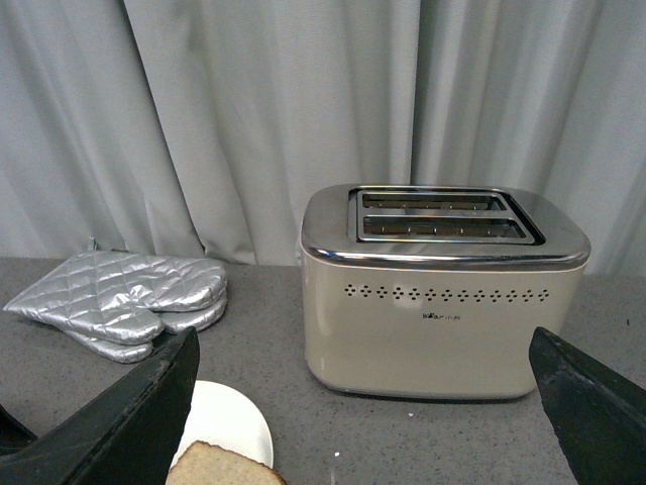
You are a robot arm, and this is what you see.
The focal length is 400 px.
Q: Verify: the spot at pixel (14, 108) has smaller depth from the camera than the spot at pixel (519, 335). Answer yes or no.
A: No.
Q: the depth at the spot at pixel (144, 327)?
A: 45.7 cm.
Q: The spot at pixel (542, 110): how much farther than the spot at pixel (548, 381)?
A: 40.3 cm.
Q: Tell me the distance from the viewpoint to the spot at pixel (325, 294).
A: 34.5 cm.
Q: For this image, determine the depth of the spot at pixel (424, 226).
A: 36.3 cm.
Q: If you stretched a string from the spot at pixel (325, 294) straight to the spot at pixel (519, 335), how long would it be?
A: 17.2 cm.
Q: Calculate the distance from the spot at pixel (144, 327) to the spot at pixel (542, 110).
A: 54.4 cm.
